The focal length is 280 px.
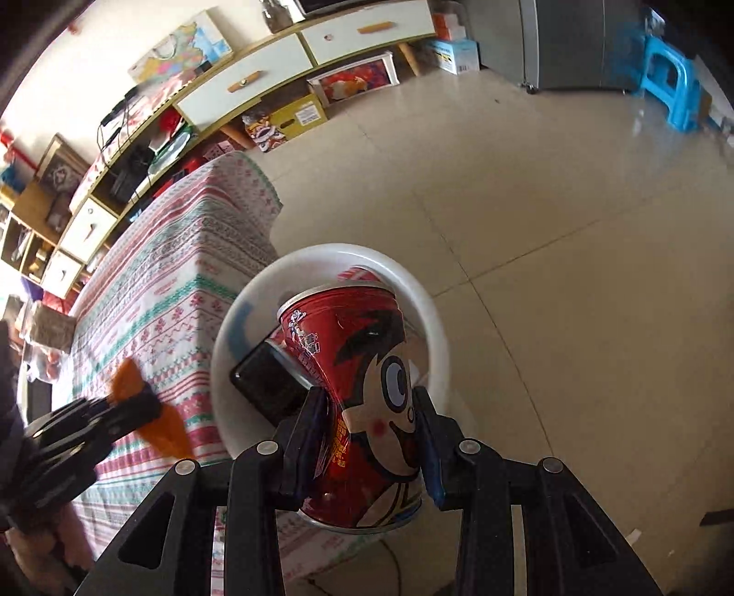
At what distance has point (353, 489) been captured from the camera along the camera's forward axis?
0.078 m

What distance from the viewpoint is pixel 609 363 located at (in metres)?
0.360

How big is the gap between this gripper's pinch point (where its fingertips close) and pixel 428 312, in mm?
65

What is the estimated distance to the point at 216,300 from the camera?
0.248m

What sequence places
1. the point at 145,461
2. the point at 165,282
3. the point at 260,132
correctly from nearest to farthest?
the point at 145,461
the point at 165,282
the point at 260,132

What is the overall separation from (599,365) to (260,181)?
69.4cm

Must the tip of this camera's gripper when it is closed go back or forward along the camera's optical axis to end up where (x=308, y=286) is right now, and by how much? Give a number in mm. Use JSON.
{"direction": "forward", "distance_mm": 107}

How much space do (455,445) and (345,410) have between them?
36 millimetres

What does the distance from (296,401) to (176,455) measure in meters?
0.122

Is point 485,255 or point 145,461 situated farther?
point 485,255

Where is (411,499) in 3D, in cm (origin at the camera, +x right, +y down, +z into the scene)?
(1.4, 6.0, 8.1)

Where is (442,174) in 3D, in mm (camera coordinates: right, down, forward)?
(174, -349, 590)

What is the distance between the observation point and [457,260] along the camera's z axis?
50.8 cm

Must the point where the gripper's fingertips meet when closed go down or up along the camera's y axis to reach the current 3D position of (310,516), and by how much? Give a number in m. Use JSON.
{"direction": "down", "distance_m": 0.030}

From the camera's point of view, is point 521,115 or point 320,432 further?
point 521,115

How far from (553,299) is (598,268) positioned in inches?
5.47

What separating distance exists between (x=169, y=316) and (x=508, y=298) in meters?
0.500

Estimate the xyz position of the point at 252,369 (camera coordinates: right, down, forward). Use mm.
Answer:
(-87, 36, 196)

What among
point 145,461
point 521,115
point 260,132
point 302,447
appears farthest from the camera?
point 260,132

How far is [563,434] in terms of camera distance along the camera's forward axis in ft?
1.157

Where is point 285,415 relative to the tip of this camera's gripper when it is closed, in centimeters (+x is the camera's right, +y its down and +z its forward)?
(-6.3, 3.4, 6.8)

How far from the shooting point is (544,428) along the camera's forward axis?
36.8 centimetres

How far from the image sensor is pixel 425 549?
1.151 ft

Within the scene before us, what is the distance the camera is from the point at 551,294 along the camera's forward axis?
0.433 m

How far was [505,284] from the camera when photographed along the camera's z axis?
46.4 cm

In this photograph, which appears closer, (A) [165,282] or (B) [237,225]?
(A) [165,282]

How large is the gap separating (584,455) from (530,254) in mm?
381
